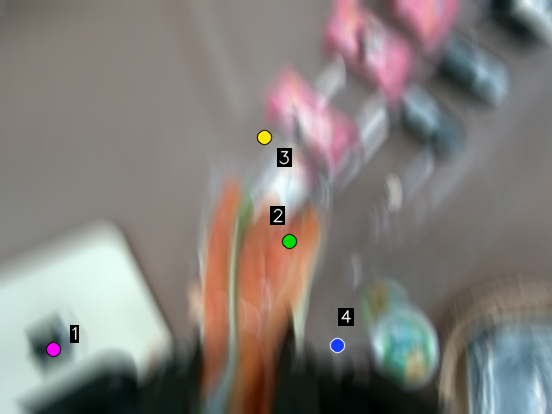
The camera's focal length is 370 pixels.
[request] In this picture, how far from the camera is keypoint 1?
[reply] Approx. 58.6cm
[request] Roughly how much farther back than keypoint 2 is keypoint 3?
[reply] Approx. 39.4cm
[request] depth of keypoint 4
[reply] Approx. 58.1cm
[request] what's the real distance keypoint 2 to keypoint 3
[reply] Approx. 41.1cm
